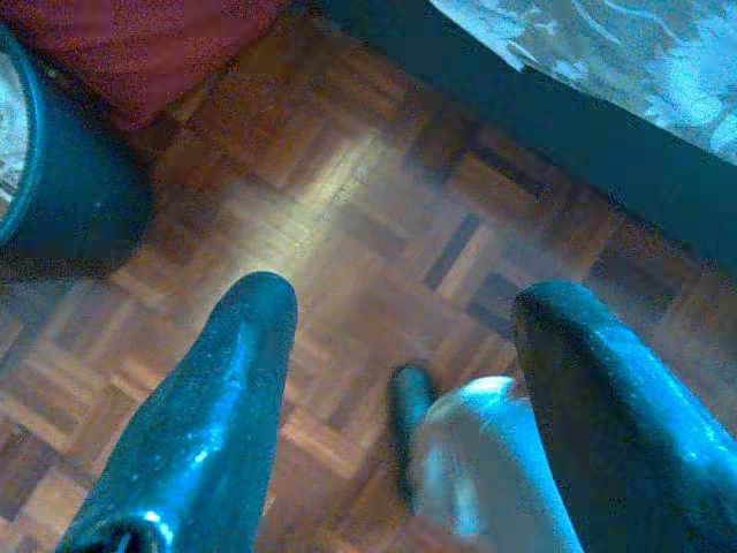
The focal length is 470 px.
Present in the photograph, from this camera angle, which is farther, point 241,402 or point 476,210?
point 476,210

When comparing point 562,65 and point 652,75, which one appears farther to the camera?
point 562,65

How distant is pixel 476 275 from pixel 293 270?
267mm

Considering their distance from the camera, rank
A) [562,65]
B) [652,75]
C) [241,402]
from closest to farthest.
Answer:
[241,402] < [652,75] < [562,65]

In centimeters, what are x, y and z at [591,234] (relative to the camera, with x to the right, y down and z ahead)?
(32.4, -6.0, 67.3)

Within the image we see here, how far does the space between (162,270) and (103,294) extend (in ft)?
0.327

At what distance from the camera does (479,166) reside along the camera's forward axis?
0.681 metres

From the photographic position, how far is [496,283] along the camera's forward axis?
673mm

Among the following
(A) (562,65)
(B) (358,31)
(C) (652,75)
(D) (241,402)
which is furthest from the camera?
(B) (358,31)

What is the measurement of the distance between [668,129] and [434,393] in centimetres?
42.5

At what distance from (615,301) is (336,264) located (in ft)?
1.338

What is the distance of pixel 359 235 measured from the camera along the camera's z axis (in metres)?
0.683

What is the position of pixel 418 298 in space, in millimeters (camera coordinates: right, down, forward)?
(72, 33, 677)

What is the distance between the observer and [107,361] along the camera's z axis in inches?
27.30

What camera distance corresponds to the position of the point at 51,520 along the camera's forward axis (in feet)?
2.228

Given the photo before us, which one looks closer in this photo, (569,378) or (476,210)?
(569,378)

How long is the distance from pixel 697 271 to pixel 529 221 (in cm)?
25.2

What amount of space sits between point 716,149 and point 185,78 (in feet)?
2.039

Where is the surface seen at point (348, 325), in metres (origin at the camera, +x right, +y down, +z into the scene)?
(-0.030, 0.072, 0.678)

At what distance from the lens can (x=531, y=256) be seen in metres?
0.676

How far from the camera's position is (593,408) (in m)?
0.068

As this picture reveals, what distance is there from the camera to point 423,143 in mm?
684

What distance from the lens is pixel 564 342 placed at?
78 mm
